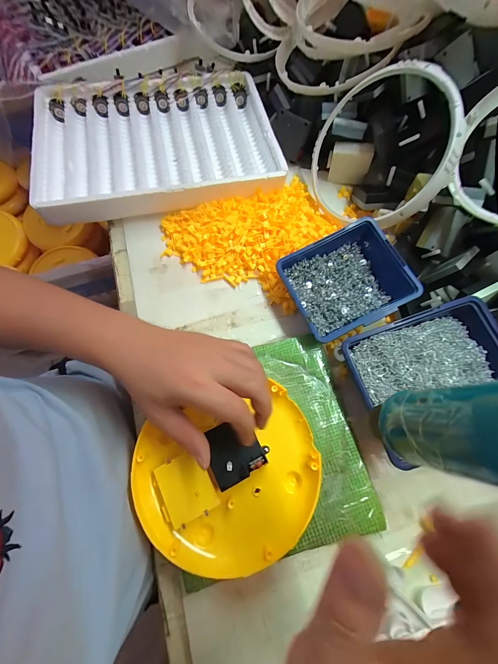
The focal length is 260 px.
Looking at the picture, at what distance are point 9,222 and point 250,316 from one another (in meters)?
0.82

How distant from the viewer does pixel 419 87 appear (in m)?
0.34

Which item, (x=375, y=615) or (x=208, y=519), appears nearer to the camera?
(x=375, y=615)

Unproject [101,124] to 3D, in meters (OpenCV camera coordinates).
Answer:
(-0.251, -0.352, 0.443)

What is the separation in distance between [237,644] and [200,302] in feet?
1.20

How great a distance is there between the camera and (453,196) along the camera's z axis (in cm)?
31.7

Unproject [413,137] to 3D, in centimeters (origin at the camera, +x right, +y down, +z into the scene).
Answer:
(22.5, -26.5, 35.6)

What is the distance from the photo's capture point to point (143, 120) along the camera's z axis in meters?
0.45

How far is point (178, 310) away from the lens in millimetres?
349

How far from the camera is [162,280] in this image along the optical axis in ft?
1.19

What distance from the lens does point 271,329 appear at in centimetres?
35.2

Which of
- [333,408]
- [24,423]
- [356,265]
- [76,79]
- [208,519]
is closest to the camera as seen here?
[24,423]

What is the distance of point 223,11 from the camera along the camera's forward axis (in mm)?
461

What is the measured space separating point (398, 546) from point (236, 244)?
0.41m

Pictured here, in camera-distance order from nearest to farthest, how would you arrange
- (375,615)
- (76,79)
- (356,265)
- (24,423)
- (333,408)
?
(375,615) < (24,423) < (333,408) < (356,265) < (76,79)

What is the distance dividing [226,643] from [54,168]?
60.4 centimetres

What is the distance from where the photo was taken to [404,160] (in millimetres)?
377

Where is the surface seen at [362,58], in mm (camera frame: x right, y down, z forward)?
(160, -386, 369)

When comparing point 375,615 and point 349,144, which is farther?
point 349,144

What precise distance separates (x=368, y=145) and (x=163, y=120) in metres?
0.35

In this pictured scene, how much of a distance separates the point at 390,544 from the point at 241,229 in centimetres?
41.8

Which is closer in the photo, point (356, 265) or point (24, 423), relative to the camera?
point (24, 423)

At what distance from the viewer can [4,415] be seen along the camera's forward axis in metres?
0.21
